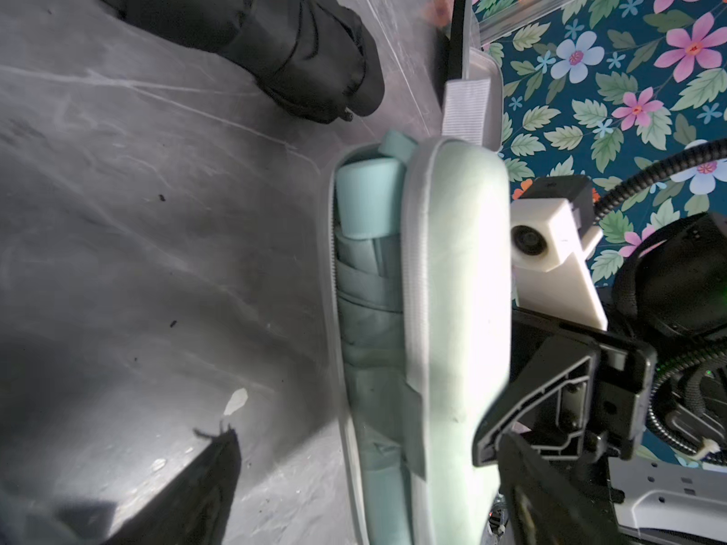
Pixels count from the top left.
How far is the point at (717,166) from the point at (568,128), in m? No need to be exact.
About 0.25 m
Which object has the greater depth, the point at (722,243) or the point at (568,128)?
The point at (568,128)
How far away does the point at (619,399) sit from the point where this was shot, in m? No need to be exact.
About 0.15 m
